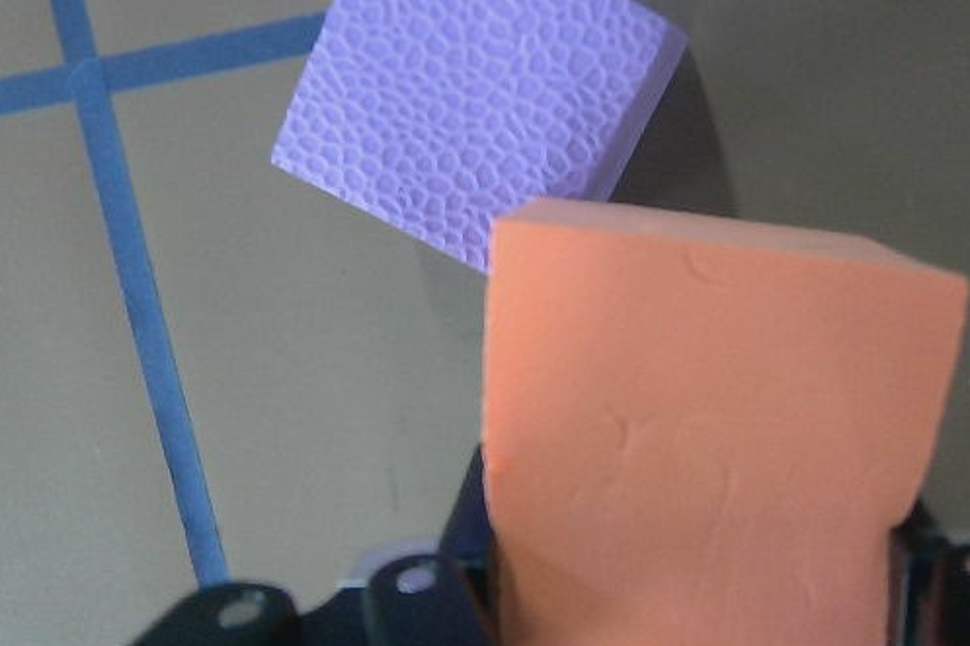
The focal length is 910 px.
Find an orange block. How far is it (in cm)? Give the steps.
Pixel: (717, 461)
Edge pixels: (483, 424), (924, 478)
Apparent size = sqrt((924 - 483)^2 + (478 - 424)^2) = 444 px
True size: about 6.2 cm
Distance = focal length * true size / apparent size = 910 * 6.2 / 444 = 12.7 cm
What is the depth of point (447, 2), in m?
0.169
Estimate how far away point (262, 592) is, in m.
0.106
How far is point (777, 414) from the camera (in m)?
0.124
